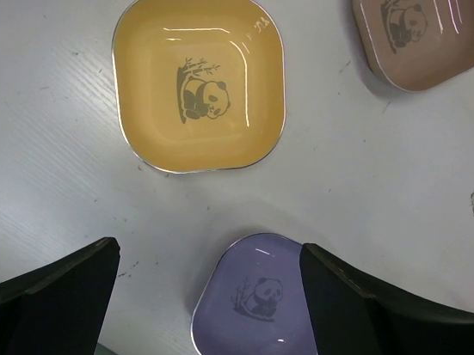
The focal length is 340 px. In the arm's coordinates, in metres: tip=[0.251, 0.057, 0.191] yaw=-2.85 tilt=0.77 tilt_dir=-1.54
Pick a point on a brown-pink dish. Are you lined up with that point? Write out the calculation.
Brown-pink dish: pixel (421, 42)
Where the gripper would land if lowered vertically: (170, 200)
Offset right in the picture ≈ 0.263 m
Offset up in the picture ≈ 0.163 m
Picture right, in the arm's axes = (cos(yaw), sin(yaw)) = (cos(-2.85), sin(-2.85)) = (-0.958, -0.287)
Picture up, in the arm's axes = (-sin(yaw), cos(yaw)) = (0.287, -0.958)
Move = offset right × picture right + offset up × picture up = 0.263 × (-0.958, -0.287) + 0.163 × (0.287, -0.958) = (-0.205, -0.232) m
New position = tip + move = (0.251, 0.057) + (-0.205, -0.232) = (0.046, -0.175) m
Length of the move = √((-0.205)² + (-0.232)²) = 0.310 m
Lined up (within 0.02 m)? 0.310 ≥ 0.02, so no
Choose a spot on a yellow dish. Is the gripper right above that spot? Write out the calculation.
Yellow dish: pixel (199, 64)
Where the gripper would land if lowered vertically: (170, 200)
Offset right in the picture ≈ 0.027 m
Offset up in the picture ≈ 0.125 m
Picture right, in the arm's axes = (cos(yaw), sin(yaw)) = (cos(-2.85), sin(-2.85)) = (-0.958, -0.287)
Picture up, in the arm's axes = (-sin(yaw), cos(yaw)) = (0.287, -0.958)
Move = offset right × picture right + offset up × picture up = 0.027 × (-0.958, -0.287) + 0.125 × (0.287, -0.958) = (0.010, -0.127) m
New position = tip + move = (0.251, 0.057) + (0.010, -0.127) = (0.261, -0.070) m
Length of the move = √(0.010² + (-0.127)²) = 0.127 m
Lined up (within 0.02 m)? 0.127 ≥ 0.02, so no
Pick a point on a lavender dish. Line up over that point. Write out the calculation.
Lavender dish: pixel (250, 327)
Where the gripper would land if lowered vertically: (170, 200)
Offset right in the picture ≈ 0.084 m
Offset up in the picture ≈ -0.139 m
Picture right, in the arm's axes = (cos(yaw), sin(yaw)) = (cos(-2.85), sin(-2.85)) = (-0.958, -0.287)
Picture up, in the arm's axes = (-sin(yaw), cos(yaw)) = (0.287, -0.958)
Move = offset right × picture right + offset up × picture up = 0.084 × (-0.958, -0.287) + (-0.139) × (0.287, -0.958) = (-0.120, 0.109) m
New position = tip + move = (0.251, 0.057) + (-0.120, 0.109) = (0.131, 0.166) m
Length of the move = √((-0.120)² + 0.109²) = 0.162 m
Lined up already (within 0.02 m)? 0.162 ≥ 0.02, so no
